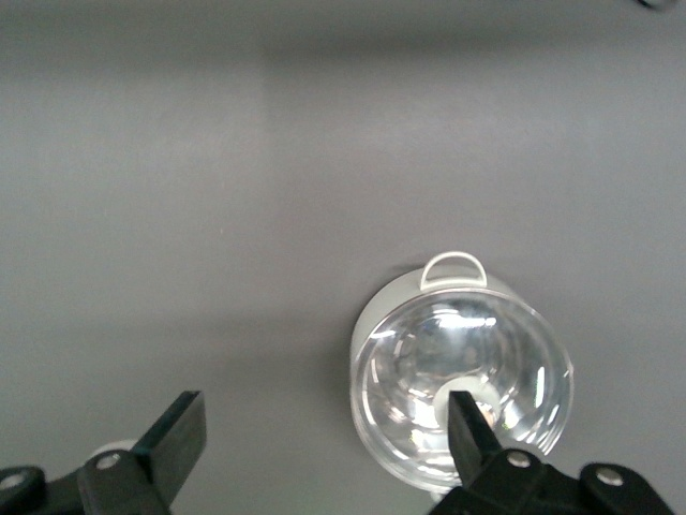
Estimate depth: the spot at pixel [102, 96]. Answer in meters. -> About 0.546 m from the camera.
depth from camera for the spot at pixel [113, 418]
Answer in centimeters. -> Roughly 62.2 cm.
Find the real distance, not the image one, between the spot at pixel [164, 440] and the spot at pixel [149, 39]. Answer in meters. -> Roughly 0.569 m in a straight line.
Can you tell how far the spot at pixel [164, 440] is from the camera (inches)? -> Depth: 4.7 in.
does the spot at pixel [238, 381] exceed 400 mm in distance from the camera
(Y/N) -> Y
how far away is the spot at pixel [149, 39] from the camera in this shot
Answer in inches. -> 20.9 in.
